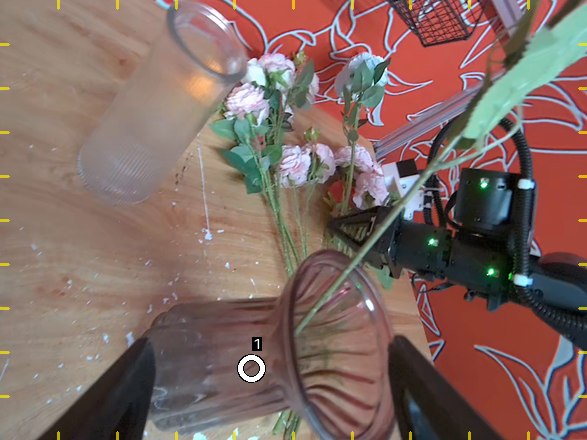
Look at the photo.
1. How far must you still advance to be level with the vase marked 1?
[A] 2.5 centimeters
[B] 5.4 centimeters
[B] 5.4 centimeters
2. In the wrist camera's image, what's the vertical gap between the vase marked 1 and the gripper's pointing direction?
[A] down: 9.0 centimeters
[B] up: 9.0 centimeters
[A] down: 9.0 centimeters
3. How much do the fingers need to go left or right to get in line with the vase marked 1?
Left: 0.9 centimeters.
